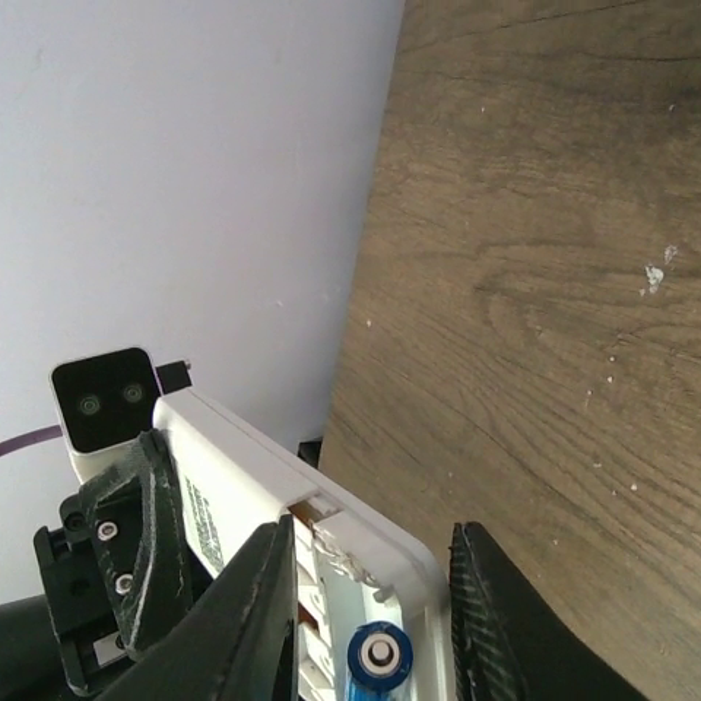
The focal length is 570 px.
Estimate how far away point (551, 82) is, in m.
0.373
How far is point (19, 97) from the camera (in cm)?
47.3
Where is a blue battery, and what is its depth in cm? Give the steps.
Location: (378, 649)
Endpoints: (349, 660), (413, 664)
Size in pixels = √((413 - 349)² + (664 - 660)²) = 64 px
True size ≈ 1.0 cm
Distance = focal length · true size / size in pixels = 570 · 1.0 / 64 = 8.9 cm
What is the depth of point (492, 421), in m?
0.416
